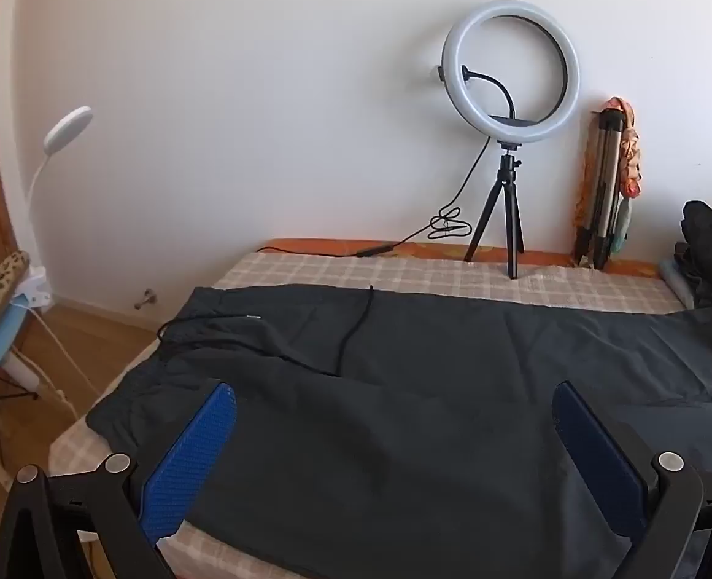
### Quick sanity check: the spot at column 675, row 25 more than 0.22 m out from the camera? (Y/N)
Y.

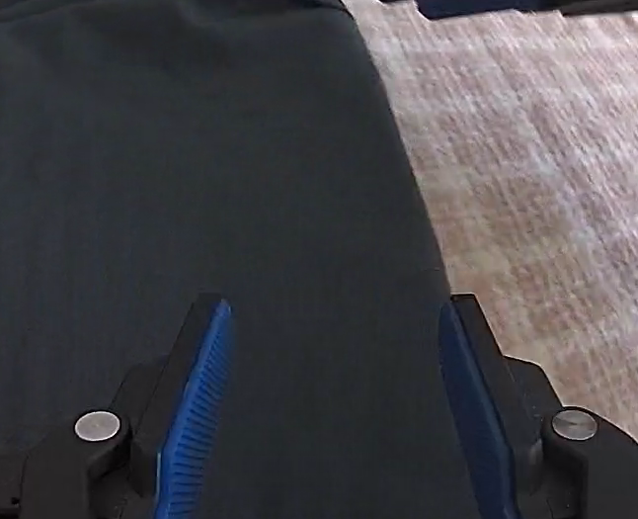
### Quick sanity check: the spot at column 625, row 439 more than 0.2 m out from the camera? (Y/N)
N.

